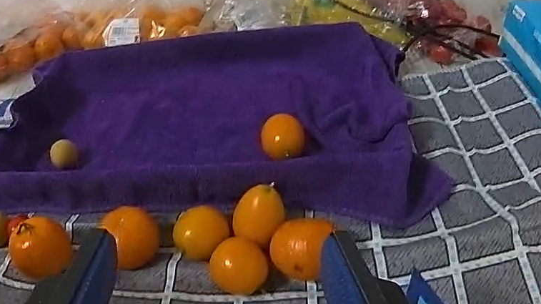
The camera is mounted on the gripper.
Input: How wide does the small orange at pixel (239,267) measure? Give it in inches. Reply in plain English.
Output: The width of the small orange at pixel (239,267) is 1.3 in.
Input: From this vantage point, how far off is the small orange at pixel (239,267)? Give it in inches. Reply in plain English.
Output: The camera's distance to the small orange at pixel (239,267) comes out to 9.2 in.
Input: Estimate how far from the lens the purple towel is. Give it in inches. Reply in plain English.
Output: The range from the camera to the purple towel is 15.6 in.
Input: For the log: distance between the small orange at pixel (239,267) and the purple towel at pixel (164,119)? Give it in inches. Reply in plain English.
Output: The direct distance between the small orange at pixel (239,267) and the purple towel at pixel (164,119) works out to 7.6 in.
